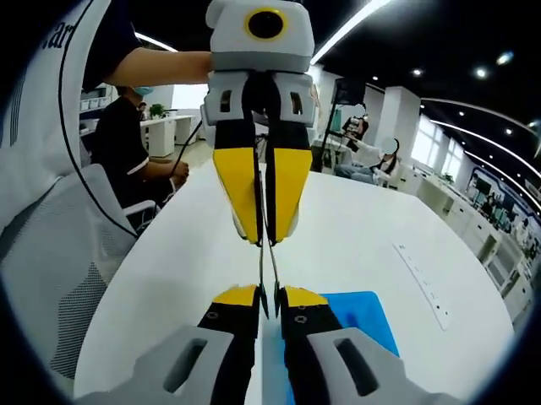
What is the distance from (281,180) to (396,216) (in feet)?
2.078

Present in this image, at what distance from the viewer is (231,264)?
0.867 ft

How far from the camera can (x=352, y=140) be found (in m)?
2.046

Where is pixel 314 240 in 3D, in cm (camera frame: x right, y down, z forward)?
(8.6, 6.8, 35.4)

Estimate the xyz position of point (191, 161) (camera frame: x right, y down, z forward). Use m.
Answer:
(-1.374, -0.765, 2.748)

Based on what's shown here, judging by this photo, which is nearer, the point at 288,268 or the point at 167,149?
the point at 288,268

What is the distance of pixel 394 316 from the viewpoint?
199mm

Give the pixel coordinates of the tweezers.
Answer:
(275, 272)

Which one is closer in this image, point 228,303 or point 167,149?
point 228,303

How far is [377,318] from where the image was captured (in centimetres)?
16.1

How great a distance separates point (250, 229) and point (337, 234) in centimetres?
34.3

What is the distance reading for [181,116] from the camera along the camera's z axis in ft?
10.496

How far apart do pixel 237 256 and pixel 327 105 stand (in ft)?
14.829

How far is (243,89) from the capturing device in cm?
10.3

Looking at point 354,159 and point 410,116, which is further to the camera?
point 410,116

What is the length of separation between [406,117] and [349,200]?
4.168m

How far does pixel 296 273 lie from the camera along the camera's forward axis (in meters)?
0.270

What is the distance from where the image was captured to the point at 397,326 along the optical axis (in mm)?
181
